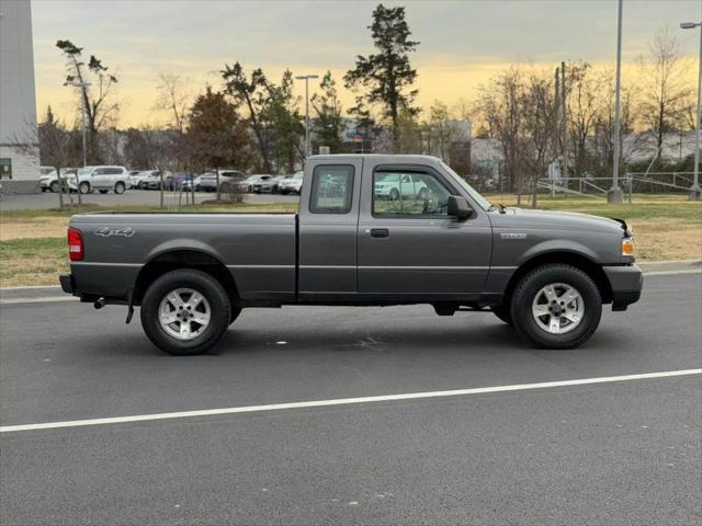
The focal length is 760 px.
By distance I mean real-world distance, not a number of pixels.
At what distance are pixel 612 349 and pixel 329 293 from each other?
2.85 meters

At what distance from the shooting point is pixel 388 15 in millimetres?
71312

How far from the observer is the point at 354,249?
7.27 metres

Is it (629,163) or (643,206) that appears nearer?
(643,206)

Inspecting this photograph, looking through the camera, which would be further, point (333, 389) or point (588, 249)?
point (588, 249)

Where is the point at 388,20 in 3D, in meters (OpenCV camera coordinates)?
(3.54, -22.72, 71.50)

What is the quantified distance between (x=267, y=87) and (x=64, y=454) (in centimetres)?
7457

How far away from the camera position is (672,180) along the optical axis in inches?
1849

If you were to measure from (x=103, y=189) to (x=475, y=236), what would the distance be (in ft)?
151

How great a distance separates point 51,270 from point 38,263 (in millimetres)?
995

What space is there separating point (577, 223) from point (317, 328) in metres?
3.09

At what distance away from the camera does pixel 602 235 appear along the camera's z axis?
24.3ft

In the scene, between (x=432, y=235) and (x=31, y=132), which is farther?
(x=31, y=132)

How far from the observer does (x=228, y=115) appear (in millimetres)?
38875

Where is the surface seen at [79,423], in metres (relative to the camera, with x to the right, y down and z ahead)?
(-1.88, 1.11, 5.30)

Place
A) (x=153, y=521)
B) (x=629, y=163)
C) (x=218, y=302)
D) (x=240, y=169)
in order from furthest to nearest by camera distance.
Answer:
(x=629, y=163) > (x=240, y=169) > (x=218, y=302) > (x=153, y=521)

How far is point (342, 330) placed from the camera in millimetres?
8555

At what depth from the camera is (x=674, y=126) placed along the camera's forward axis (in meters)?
54.1

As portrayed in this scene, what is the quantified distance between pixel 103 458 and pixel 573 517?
8.92ft

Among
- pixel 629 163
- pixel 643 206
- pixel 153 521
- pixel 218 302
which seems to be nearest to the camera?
pixel 153 521

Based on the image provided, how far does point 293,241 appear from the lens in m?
7.27

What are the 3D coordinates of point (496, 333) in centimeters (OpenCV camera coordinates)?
(158, 77, 832)

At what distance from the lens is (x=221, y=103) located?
38.5 m
